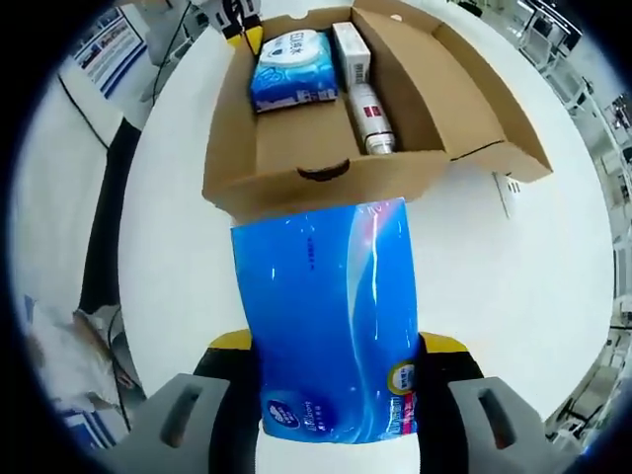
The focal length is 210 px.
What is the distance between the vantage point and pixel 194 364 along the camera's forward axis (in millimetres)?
177

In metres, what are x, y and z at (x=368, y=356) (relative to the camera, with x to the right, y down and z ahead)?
(0.015, 0.049, 0.078)

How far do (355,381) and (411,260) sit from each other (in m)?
0.060

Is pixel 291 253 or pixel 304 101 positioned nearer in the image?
pixel 291 253

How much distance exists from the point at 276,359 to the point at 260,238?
0.183 ft

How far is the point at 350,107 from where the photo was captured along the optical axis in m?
0.209

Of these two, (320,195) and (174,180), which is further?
(174,180)

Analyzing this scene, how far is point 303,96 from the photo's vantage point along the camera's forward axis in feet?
0.640

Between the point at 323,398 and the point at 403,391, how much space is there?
0.037m

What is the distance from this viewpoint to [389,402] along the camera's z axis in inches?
2.88

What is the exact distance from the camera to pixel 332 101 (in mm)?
212

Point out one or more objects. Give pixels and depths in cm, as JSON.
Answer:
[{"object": "bottle", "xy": [373, 118], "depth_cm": 17.4}, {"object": "soft blue pack", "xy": [331, 316], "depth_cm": 8.2}, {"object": "wipes", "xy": [295, 67], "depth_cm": 16.5}, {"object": "box", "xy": [296, 143], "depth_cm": 20.5}, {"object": "small white tag", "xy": [509, 193], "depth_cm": 19.0}]

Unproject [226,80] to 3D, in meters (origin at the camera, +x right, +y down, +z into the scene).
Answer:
(-0.098, -0.149, 0.131)

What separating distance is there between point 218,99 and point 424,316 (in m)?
0.266

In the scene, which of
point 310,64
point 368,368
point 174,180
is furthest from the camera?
point 174,180

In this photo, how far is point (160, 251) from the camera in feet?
0.657

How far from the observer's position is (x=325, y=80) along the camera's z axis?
17.6 centimetres

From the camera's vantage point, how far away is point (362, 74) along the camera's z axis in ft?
0.591
